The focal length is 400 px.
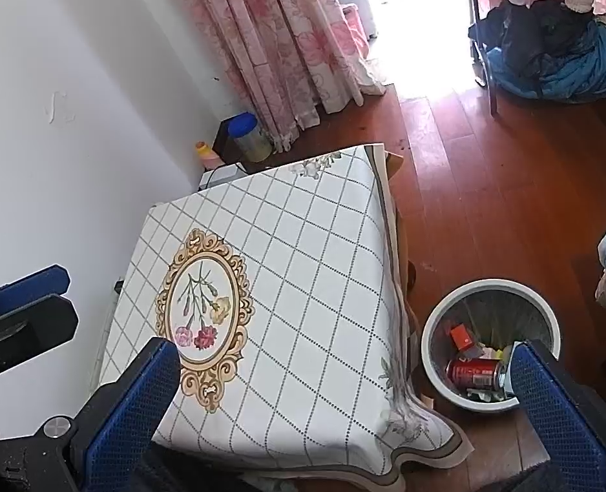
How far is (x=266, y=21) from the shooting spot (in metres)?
1.293

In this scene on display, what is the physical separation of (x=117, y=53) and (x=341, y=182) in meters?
1.021

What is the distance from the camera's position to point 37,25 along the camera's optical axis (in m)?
0.825

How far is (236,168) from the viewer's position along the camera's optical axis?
148.6 centimetres

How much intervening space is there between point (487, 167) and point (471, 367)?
73.1 centimetres

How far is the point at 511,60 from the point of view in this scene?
1.117m

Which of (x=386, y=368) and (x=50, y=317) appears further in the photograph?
(x=386, y=368)

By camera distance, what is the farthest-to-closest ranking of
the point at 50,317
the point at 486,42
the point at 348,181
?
the point at 486,42
the point at 348,181
the point at 50,317

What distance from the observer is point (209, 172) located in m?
1.526

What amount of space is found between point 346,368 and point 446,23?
205.4 centimetres

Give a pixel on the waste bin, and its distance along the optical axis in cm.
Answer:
(435, 316), 68.3 cm

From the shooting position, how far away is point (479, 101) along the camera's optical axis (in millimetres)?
1359

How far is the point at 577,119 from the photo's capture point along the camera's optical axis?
3.628 feet

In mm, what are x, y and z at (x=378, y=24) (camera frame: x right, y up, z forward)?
(411, 1277, 2018)

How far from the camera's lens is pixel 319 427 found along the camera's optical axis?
0.484 metres

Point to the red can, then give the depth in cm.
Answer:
(473, 372), 67.8 cm

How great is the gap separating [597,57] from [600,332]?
0.941 meters

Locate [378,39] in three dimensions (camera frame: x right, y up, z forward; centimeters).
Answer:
(40.2, 114.7, 197.5)

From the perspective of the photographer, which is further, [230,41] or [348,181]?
[230,41]
